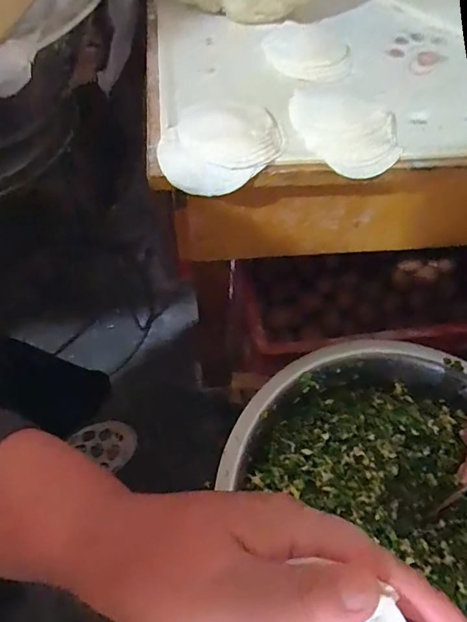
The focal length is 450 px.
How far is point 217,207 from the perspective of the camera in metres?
0.413

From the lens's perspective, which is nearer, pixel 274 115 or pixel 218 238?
pixel 274 115

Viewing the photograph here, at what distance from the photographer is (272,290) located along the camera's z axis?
84.0 cm

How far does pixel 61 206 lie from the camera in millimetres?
997

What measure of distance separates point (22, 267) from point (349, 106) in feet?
3.016

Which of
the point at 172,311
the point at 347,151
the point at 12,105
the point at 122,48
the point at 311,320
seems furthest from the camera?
the point at 172,311

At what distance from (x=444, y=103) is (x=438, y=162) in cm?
8.0

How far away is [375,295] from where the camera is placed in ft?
2.820

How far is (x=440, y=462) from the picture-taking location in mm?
433

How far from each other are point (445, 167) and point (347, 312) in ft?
1.597

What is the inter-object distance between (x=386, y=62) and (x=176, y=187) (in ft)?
0.803

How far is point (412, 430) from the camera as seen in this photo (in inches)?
17.75

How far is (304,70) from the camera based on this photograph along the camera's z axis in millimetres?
403

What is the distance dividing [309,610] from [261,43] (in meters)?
0.447

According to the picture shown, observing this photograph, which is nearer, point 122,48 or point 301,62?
point 301,62

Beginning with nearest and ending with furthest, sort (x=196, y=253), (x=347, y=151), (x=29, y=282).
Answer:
(x=347, y=151), (x=196, y=253), (x=29, y=282)

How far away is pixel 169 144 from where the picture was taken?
353mm

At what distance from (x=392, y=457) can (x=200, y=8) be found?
0.482 meters

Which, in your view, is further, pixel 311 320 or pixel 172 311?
pixel 172 311

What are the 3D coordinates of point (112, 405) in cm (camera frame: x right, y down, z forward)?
(-23.1, 18.0, 85.2)

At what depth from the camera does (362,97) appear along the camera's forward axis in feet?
1.268

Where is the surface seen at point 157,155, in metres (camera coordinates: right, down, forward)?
(-0.059, -0.123, 0.351)

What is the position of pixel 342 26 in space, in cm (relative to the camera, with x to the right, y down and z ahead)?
(10.9, -28.5, 44.7)
